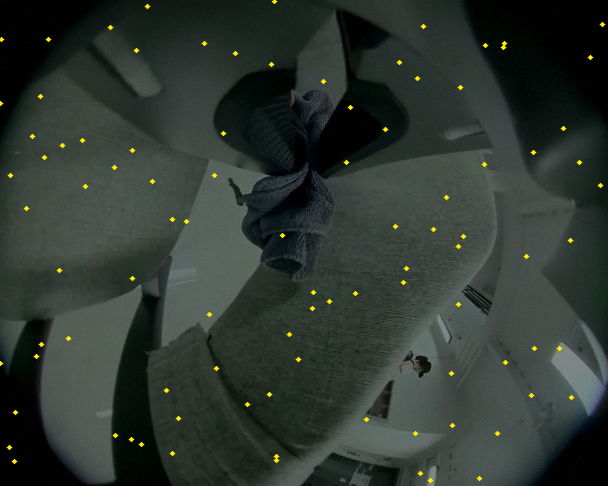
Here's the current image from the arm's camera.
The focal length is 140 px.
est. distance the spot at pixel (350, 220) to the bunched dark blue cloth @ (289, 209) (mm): 63
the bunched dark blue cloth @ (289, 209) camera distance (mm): 94
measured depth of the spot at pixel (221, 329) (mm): 88
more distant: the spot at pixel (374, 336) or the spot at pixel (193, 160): spot at pixel (193, 160)
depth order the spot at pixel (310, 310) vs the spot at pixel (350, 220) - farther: spot at pixel (350, 220)
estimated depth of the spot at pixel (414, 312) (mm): 75
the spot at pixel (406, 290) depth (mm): 85
